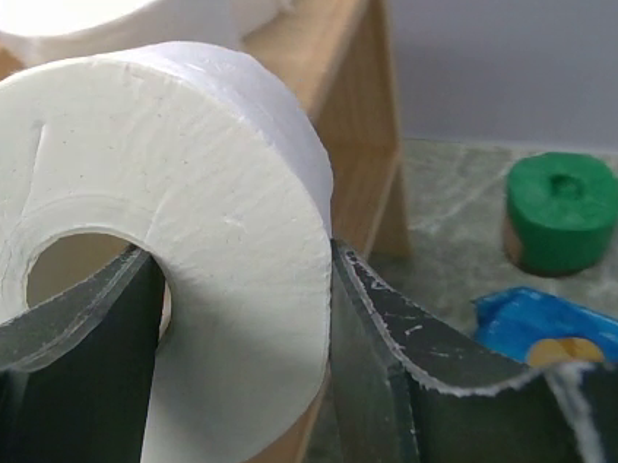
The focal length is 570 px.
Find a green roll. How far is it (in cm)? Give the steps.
Position in the image: (563, 196)
Endpoints: (560, 276), (565, 153)
Apparent span = sqrt((565 - 560)^2 + (276 - 153)^2) = 123 px
Real span ≈ 14.3 cm
Depth = focal length * real span / apparent span = 570 * 14.3 / 123 = 66.3 cm
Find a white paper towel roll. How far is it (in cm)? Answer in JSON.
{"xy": [177, 149], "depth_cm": 12.3}
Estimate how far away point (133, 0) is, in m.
0.25
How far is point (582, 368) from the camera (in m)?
0.03
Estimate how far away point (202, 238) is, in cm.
12.8
